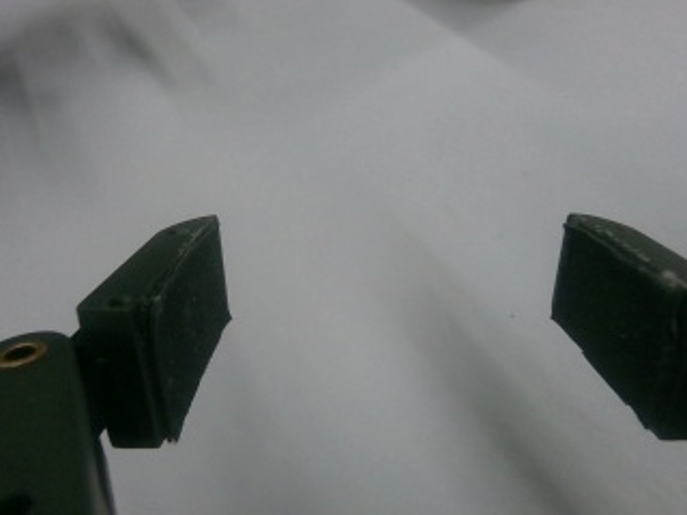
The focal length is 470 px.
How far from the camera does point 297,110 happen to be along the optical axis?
0.23 meters

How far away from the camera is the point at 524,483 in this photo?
128 millimetres

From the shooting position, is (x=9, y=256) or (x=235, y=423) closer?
(x=235, y=423)

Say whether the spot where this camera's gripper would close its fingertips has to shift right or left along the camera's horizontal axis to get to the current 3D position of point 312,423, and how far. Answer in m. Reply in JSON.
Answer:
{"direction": "left", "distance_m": 0.022}

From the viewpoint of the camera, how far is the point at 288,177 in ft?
0.70

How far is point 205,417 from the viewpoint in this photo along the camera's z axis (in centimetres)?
16.5

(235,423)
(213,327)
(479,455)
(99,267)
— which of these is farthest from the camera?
(99,267)

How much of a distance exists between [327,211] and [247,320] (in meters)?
0.06

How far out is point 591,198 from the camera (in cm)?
16.7

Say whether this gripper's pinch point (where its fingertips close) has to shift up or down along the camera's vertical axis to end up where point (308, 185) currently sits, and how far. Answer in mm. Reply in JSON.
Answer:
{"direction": "up", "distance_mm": 38}

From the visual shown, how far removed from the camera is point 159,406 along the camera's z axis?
7.3 cm

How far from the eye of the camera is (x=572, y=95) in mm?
194

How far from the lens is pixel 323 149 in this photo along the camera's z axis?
0.713 feet

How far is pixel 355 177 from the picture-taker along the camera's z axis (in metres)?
0.20

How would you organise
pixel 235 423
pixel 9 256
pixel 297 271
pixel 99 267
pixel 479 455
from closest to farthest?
pixel 479 455 → pixel 235 423 → pixel 297 271 → pixel 99 267 → pixel 9 256

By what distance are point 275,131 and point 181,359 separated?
0.17 metres

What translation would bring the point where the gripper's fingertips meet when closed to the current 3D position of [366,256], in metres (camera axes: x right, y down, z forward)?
(-0.003, -0.007, 0.069)

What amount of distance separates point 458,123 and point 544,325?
0.10m

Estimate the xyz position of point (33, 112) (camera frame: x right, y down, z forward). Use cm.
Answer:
(-19.7, -9.2, 30.1)

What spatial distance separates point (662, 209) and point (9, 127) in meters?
0.36

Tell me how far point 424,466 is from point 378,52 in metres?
0.20

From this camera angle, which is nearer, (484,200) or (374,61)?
(484,200)

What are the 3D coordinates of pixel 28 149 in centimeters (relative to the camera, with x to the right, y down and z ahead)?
(-18.6, -6.4, 28.1)

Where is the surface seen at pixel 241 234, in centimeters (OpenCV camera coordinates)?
(-4.4, -1.0, 20.4)

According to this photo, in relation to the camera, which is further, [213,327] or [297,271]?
[297,271]

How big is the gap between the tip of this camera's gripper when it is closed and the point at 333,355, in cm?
6.1

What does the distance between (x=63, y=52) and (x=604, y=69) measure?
34.2 centimetres
